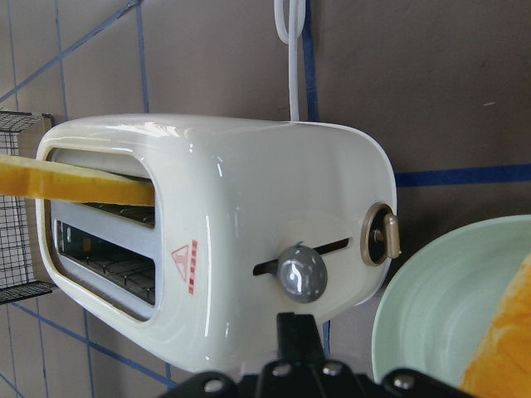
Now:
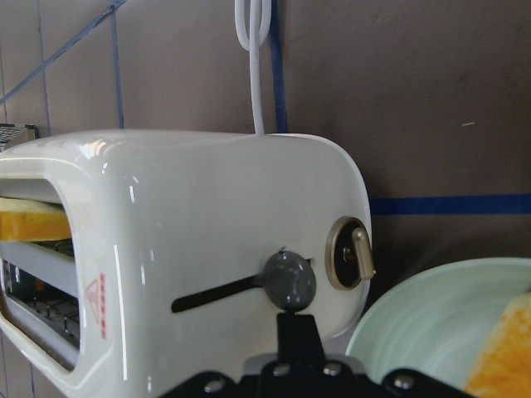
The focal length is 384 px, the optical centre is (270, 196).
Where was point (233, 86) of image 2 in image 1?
[264, 74]
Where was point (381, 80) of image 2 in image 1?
[409, 67]
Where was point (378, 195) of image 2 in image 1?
[403, 170]
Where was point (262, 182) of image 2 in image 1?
[317, 149]
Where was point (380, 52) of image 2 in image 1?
[408, 42]
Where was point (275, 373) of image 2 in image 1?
on the gripper
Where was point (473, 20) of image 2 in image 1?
[494, 13]
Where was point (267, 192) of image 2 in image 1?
[321, 158]
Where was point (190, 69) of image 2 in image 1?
[220, 58]
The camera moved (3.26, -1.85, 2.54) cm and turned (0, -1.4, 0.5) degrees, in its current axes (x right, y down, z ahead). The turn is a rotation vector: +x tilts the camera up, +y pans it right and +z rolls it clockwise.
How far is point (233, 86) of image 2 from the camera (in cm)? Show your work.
Match in image 1: (264, 74)
Lens distortion: small
Without the rotation = (264, 74) rotated by (0, 1.4, -0.5) degrees = (272, 74)
Shift in x = 272 − 233 = 39 px
Pixels from centre = 272 − 270 = 2 px
Depth = (focal length × move right − pixels from centre × move ahead) ÷ shift = (384 × 3.26 − 2 × 2.54) ÷ 39 = (1251.84 − 5.08) ÷ 39 = 1246.76 ÷ 39 = 32.0 cm
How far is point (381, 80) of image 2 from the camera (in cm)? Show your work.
Match in image 1: (409, 67)
Lens distortion: small
Without the rotation = (409, 67) rotated by (0, 1.4, -0.5) degrees = (419, 65)
Shift in x = 419 − 381 = 38 px
Pixels from centre = 419 − 270 = 149 px
Depth = (focal length × move right − pixels from centre × move ahead) ÷ shift = (384 × 3.26 − 149 × 2.54) ÷ 38 = (1251.84 − 378.46) ÷ 38 = 873.38 ÷ 38 = 23.0 cm
